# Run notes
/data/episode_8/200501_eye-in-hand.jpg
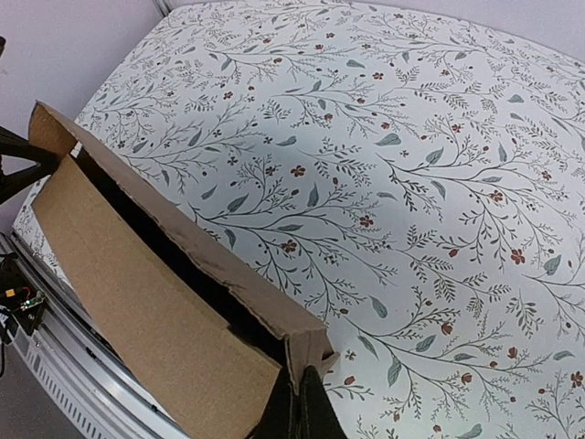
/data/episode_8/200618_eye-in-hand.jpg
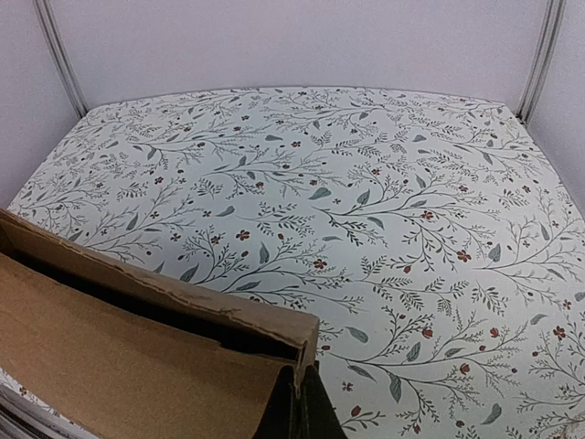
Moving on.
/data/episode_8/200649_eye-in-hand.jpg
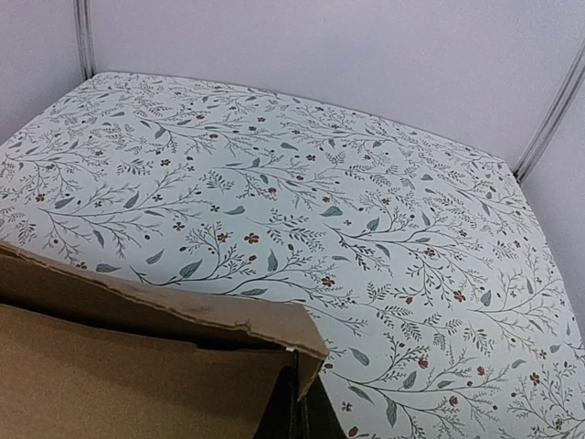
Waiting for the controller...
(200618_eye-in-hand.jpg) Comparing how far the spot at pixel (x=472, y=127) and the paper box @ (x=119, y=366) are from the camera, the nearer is the paper box @ (x=119, y=366).
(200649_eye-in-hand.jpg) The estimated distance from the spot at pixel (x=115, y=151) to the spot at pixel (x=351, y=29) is 51 centimeters.
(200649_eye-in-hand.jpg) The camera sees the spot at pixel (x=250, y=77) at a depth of 66 centimeters.
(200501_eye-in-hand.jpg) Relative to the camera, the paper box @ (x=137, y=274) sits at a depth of 16 centimeters.
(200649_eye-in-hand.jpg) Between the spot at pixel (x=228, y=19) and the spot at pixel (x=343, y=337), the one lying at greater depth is the spot at pixel (x=228, y=19).
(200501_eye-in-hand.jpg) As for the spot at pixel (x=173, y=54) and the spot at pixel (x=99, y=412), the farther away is the spot at pixel (x=173, y=54).
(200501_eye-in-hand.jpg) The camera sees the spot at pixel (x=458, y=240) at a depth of 30 centimeters.
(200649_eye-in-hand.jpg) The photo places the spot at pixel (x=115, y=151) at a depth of 45 centimeters.
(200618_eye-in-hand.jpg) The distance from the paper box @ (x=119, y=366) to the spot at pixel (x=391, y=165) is 44 centimeters.
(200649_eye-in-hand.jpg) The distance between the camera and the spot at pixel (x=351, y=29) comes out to 55 centimeters.
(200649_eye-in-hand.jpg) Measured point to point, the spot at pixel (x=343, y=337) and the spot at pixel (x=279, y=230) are 15 centimeters apart.
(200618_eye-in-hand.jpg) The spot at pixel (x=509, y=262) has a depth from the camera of 33 centimeters.
